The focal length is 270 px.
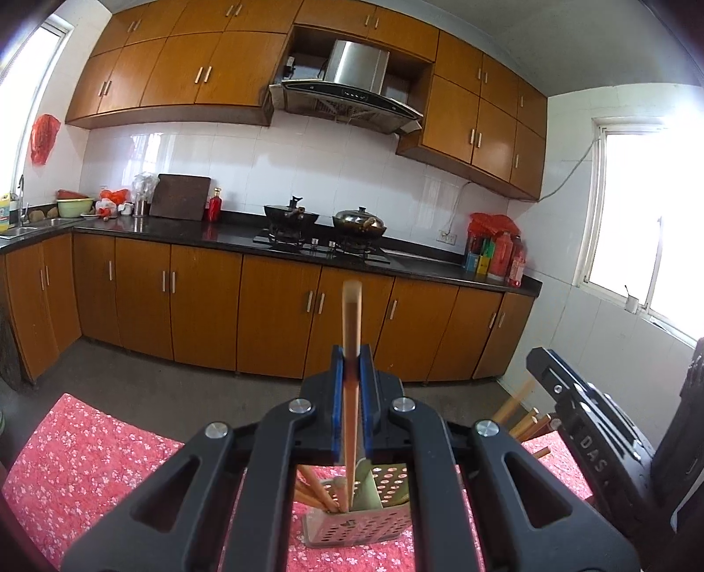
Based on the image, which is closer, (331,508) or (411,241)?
(331,508)

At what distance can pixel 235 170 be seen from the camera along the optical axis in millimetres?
1564

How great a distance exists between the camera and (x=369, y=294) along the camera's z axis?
1.395 metres

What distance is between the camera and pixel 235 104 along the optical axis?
3.661 ft

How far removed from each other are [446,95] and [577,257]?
1.374m

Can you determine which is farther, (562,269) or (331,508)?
(562,269)

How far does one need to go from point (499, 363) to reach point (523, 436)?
198.6 cm

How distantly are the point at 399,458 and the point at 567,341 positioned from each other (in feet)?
6.414

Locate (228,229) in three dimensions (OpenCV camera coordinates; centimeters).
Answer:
(-72.4, -34.6, 145.8)

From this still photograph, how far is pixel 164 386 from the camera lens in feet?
3.694

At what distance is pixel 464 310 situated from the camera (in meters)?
1.561

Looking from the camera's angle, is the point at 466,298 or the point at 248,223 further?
the point at 248,223

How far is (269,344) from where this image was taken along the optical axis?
1371mm

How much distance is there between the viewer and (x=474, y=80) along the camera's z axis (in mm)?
1305

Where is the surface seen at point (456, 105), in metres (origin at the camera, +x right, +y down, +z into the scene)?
(0.678, -1.169, 1.351)

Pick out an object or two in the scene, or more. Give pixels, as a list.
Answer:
- holder (359, 524)

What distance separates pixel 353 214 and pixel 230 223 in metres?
0.810

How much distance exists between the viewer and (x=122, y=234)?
1.011 meters
